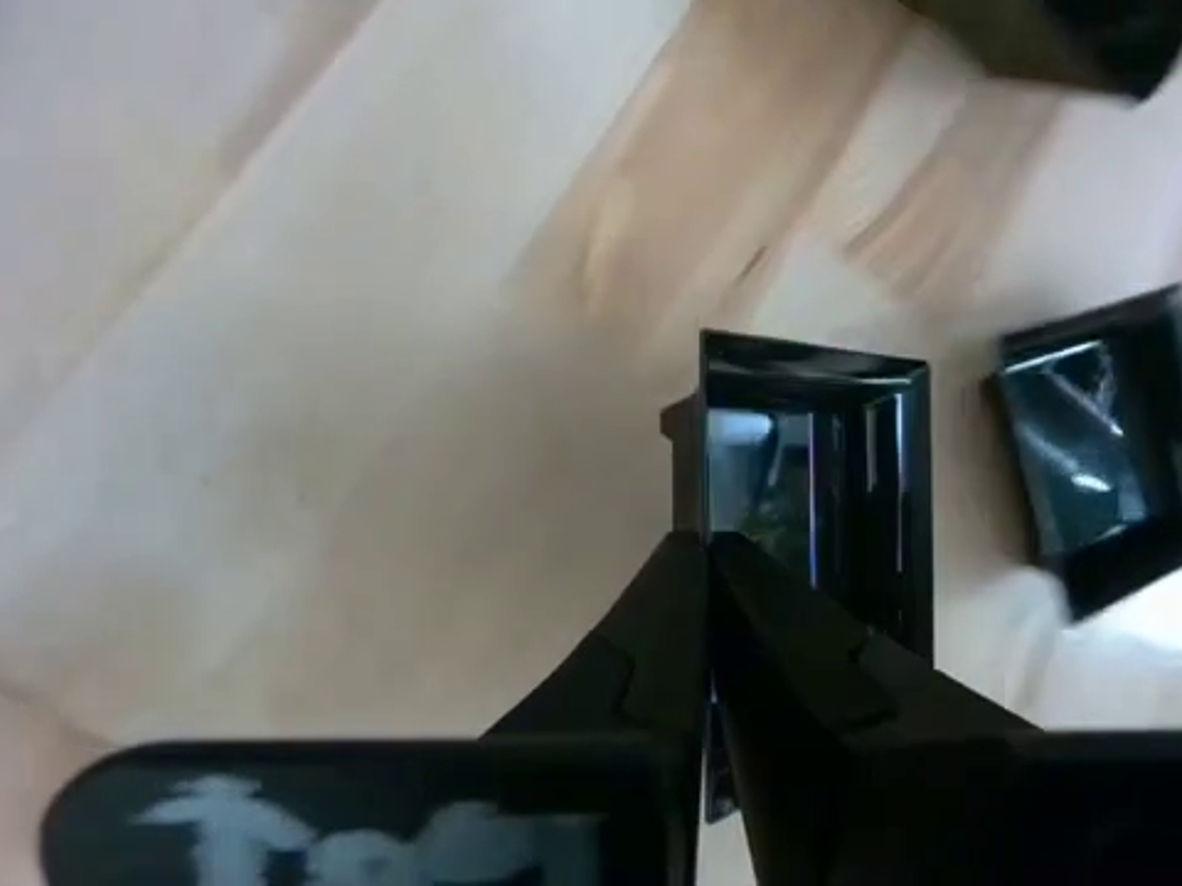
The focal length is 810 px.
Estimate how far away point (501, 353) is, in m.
0.140
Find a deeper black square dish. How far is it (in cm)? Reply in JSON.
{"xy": [1101, 385], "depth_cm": 17.9}
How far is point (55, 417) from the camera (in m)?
0.115
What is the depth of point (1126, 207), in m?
0.202
